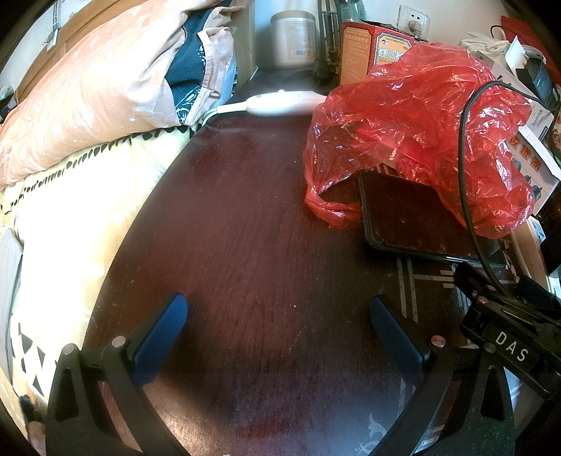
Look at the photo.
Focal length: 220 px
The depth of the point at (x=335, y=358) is 107 mm.
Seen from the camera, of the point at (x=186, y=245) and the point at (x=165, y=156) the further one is the point at (x=165, y=156).
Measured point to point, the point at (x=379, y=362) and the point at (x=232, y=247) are 126 mm apart.
